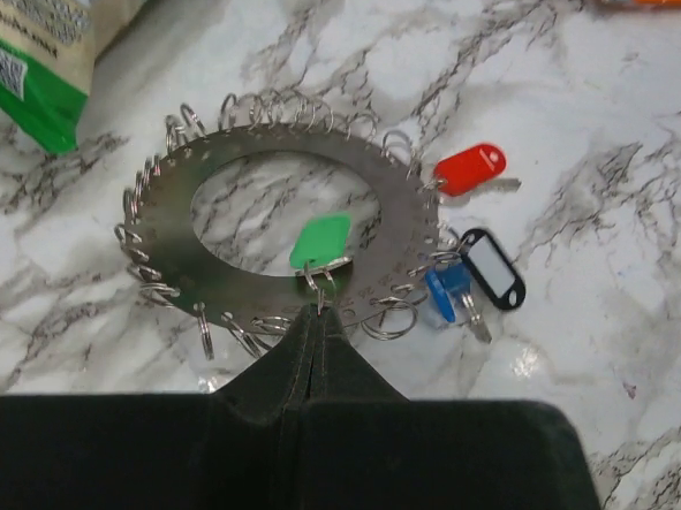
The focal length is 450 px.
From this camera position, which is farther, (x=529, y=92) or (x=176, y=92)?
(x=529, y=92)

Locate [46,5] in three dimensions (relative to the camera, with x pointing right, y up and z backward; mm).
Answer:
(-121, 103, -185)

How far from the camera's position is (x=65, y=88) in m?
0.20

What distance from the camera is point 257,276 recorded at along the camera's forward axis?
0.21 meters

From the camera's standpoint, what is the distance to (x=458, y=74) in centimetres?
28.3

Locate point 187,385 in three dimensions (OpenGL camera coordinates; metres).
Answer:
(-0.072, -0.061, -0.211)

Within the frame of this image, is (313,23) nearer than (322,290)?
No

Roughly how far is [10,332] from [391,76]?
0.24 m

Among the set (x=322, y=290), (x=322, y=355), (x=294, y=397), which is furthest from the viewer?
(x=322, y=290)

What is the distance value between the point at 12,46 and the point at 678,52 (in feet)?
1.29

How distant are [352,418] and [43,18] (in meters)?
0.23

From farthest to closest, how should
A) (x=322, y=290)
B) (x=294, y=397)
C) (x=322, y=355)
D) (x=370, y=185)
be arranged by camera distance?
(x=370, y=185), (x=322, y=290), (x=322, y=355), (x=294, y=397)

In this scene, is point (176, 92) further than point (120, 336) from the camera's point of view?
Yes

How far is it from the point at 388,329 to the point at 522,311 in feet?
0.25

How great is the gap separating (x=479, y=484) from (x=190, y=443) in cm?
2.0

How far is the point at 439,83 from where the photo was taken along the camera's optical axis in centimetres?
27.9

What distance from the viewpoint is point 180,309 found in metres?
0.20

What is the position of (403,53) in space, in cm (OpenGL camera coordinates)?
(3.9, 12.6, -28.2)

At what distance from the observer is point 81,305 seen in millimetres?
215

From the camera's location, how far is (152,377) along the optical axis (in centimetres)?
21.0

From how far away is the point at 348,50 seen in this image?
27.8 cm

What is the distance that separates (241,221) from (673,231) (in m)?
0.25

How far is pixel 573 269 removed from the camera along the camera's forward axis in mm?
253
